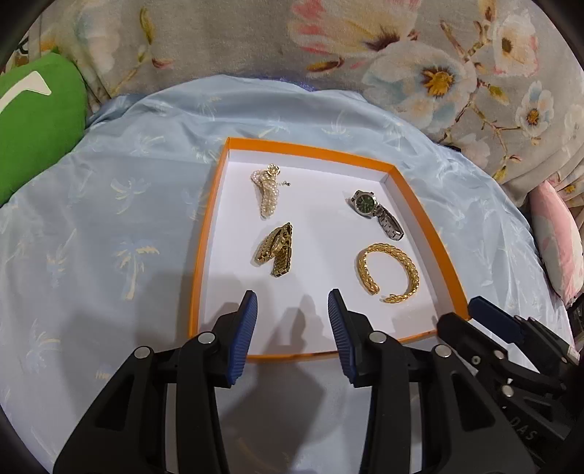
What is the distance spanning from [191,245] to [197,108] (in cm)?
21.3

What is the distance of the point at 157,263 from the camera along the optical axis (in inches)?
5.65

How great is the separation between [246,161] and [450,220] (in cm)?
28.8

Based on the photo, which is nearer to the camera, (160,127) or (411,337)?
(411,337)

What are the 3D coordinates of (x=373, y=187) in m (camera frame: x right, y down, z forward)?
(0.102, -0.061, 0.264)

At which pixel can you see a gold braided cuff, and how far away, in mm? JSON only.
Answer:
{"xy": [388, 272], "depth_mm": 186}

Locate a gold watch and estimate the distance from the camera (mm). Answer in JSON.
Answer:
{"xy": [276, 249], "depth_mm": 163}

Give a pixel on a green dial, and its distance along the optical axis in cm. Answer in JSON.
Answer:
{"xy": [377, 213], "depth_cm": 22.6}

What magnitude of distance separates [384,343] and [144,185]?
0.755 ft

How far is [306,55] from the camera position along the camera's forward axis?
25.4cm

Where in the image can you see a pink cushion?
[554,241]

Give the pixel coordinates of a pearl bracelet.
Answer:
[266, 191]

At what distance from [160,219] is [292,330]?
138 mm

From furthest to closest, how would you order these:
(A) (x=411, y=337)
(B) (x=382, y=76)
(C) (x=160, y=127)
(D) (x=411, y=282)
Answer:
1. (B) (x=382, y=76)
2. (C) (x=160, y=127)
3. (D) (x=411, y=282)
4. (A) (x=411, y=337)

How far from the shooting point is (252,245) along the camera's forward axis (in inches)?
6.82

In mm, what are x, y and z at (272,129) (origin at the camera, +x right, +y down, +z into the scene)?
(-25, -137, 262)

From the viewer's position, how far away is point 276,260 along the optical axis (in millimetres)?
165

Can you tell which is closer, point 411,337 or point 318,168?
point 411,337

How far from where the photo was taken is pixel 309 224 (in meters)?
0.20

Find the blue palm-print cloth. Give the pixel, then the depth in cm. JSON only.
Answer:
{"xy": [109, 219], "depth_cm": 15.2}

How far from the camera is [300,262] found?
6.85 inches

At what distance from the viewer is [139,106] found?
0.25 meters

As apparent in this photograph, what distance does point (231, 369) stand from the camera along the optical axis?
2.57 inches
